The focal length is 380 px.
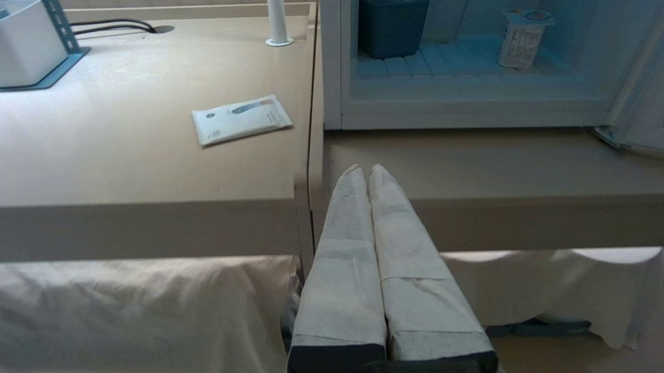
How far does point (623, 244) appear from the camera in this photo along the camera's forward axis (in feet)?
1.54

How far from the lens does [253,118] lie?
52.9 cm

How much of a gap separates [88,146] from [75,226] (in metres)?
0.12

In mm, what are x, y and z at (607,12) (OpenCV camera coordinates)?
(324, -204, 454)

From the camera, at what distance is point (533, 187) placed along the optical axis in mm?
419

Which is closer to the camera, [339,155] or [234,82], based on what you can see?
[339,155]

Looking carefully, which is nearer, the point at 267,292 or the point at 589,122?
the point at 589,122

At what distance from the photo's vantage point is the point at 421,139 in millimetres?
487

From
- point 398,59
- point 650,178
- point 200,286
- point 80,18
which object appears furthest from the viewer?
point 80,18

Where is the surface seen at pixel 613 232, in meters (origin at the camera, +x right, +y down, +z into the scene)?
(0.336, 0.055, 0.452)

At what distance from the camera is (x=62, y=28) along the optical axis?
2.322ft

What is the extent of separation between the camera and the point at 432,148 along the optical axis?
18.58 inches

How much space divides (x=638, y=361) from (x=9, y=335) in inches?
49.43

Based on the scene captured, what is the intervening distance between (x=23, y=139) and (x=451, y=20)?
0.64m

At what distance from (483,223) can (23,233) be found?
524 millimetres

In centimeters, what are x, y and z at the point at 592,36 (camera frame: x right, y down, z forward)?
(32.5, -18.7, 48.1)

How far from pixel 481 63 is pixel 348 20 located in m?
0.23

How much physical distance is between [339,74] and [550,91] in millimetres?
267

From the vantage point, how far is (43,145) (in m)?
0.50

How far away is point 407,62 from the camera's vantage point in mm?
546

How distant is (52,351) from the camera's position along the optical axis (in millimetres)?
752

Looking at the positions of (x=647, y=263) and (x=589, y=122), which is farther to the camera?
(x=647, y=263)

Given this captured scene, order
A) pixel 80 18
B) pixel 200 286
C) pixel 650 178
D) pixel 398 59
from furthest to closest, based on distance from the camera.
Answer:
pixel 80 18 > pixel 200 286 > pixel 398 59 > pixel 650 178
